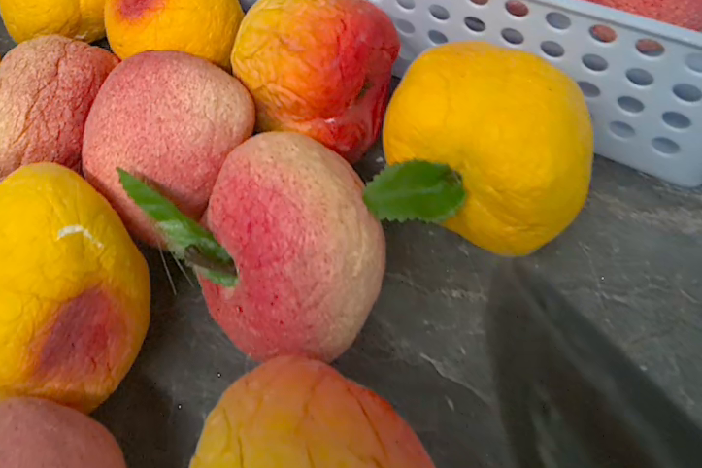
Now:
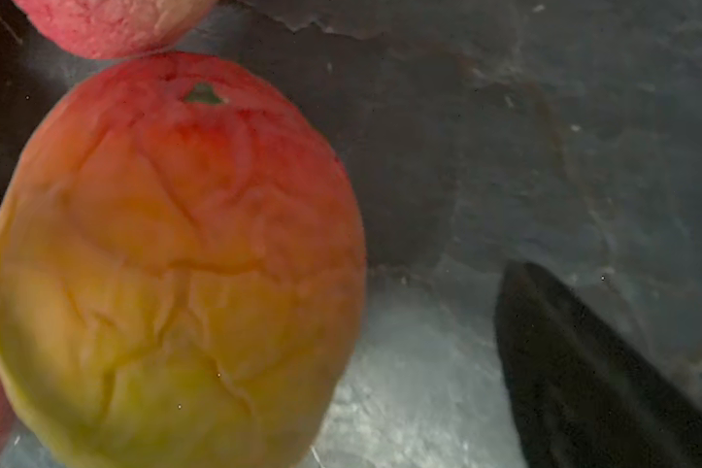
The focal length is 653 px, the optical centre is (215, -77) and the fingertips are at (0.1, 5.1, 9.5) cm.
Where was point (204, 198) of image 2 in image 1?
[387, 435]
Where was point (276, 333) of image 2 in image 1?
out of view
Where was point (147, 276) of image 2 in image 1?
[357, 460]
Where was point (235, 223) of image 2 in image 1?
[401, 457]
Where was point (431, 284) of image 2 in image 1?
out of view
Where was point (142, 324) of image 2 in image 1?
out of view
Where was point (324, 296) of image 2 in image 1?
out of view
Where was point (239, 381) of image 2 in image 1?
out of view
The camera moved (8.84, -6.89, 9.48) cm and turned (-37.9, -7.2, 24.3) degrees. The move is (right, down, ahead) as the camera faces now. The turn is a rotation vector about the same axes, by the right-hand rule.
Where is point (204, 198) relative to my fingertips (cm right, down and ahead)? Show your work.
Same point in image 1: (387, 435)
Lens distortion: small, but non-square pixels can throw off triangulation
Depth ≈ 9.4 cm
Right of the camera ≈ -0.2 cm
Down from the camera ≈ 3.7 cm
Offset = (right, down, depth) - fingertips = (-0.2, 3.7, 9.4) - (0.1, 5.1, 9.5) = (-0.3, -1.4, -0.1) cm
Between the fingers? maybe
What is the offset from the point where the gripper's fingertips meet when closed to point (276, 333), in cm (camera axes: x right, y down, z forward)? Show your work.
Same point in image 1: out of view, so can't triangulate
Depth ≈ 9.2 cm
Right of the camera ≈ 0.9 cm
Down from the camera ≈ 5.4 cm
Offset = (right, down, depth) - fingertips = (0.9, 5.4, 9.2) - (0.1, 5.1, 9.5) = (0.8, 0.3, -0.3) cm
Between the fingers? yes
